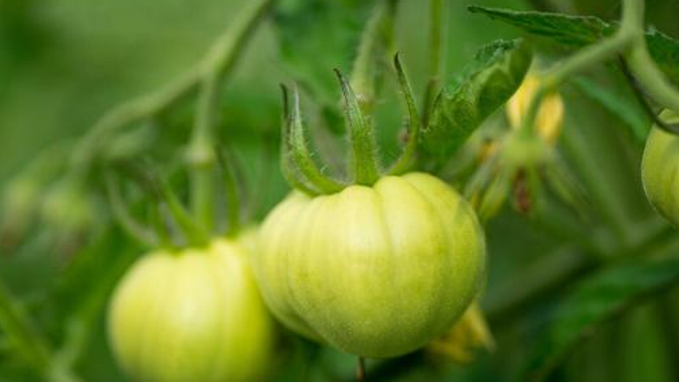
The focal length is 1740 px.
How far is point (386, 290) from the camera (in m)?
0.38
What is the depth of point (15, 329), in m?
0.49
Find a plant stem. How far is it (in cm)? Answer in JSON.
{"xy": [433, 34], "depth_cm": 42.0}
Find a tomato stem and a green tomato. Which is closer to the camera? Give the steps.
Tomato stem: at (380, 30), depth ~ 42.8 cm
Green tomato: at (372, 264), depth ~ 37.5 cm
Comparison: 37.5 < 42.8
Answer: green tomato
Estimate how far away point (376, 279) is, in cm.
37.5
